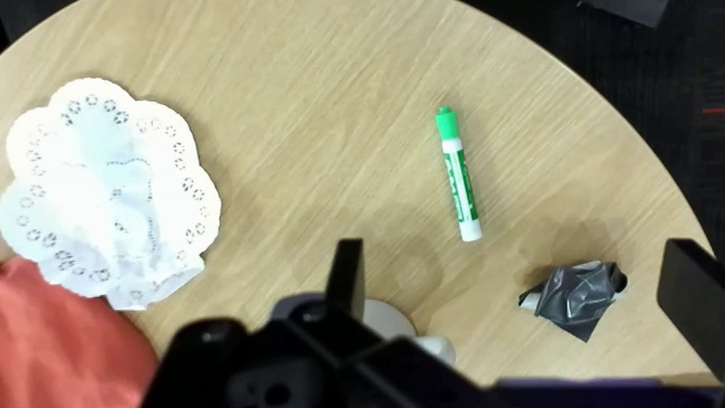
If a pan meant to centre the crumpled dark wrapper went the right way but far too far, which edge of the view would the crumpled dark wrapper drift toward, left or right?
left
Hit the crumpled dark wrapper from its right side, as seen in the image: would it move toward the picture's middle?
yes
